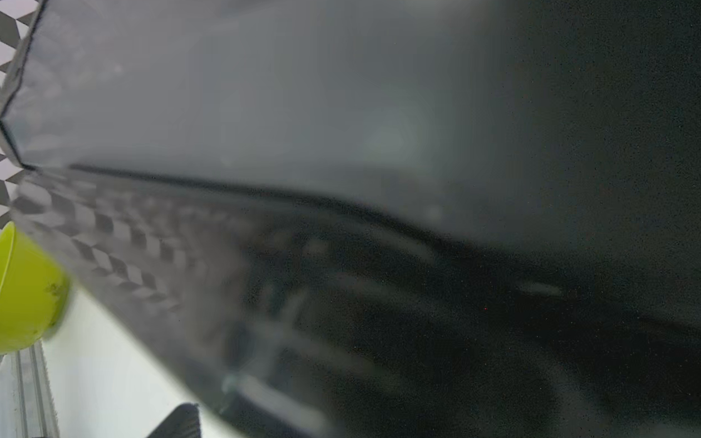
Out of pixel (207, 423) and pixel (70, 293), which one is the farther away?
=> pixel (70, 293)
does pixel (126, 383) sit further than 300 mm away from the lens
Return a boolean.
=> false
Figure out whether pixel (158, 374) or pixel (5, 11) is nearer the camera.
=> pixel (158, 374)
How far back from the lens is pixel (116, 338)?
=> around 248 mm
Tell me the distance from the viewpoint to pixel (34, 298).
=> around 288 mm
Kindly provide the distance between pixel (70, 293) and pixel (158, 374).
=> around 191 mm
